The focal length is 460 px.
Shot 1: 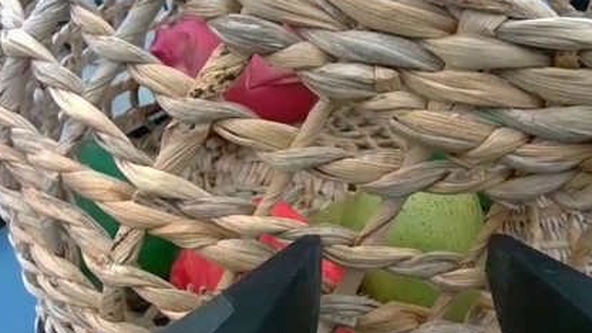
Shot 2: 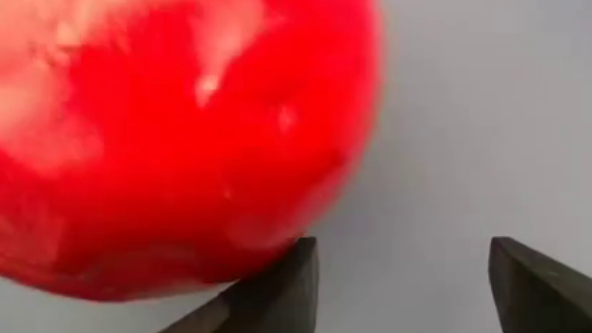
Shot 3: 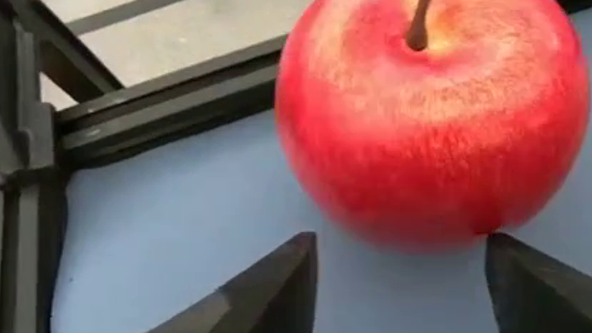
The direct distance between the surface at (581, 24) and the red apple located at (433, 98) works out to 5 inches.
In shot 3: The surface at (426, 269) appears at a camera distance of 6 inches.
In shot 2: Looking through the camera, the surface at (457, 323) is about 5 inches away.
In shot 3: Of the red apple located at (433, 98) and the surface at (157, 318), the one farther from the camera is the surface at (157, 318).
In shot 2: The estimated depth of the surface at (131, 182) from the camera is 3 inches.
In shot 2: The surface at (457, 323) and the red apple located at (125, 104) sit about 4 inches from each other.
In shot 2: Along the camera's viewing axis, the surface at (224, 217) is 3 inches out.
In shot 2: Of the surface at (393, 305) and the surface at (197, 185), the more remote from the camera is the surface at (393, 305).
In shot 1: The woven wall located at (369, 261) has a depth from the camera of 4 inches.
